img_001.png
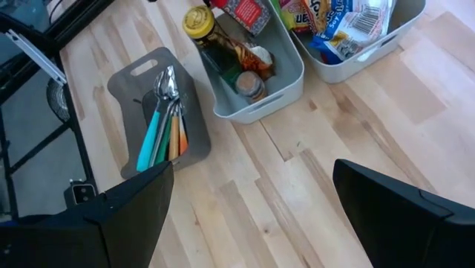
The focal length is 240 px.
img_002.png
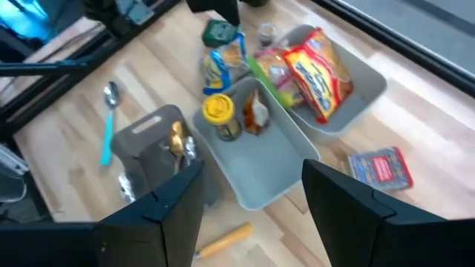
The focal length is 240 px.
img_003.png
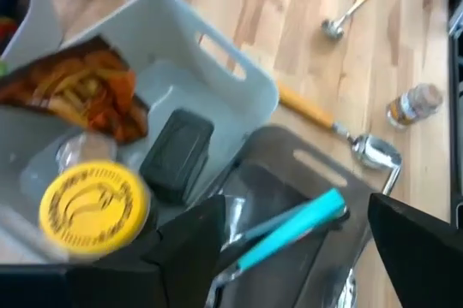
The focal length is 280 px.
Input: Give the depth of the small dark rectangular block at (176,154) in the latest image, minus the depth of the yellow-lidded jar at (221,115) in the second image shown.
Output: -17.8 centimeters
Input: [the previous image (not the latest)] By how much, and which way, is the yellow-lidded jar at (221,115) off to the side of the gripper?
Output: left by 3.3 centimeters
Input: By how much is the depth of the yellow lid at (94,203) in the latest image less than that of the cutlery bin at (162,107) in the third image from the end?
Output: 30.8 centimeters
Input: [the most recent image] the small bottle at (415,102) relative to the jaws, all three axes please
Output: right by 15.8 centimeters, up by 0.4 centimeters and forward by 23.5 centimeters
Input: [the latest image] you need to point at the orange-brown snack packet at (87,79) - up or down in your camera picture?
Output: up
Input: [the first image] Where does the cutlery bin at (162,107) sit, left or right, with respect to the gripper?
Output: left
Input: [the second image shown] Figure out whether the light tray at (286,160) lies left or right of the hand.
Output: right
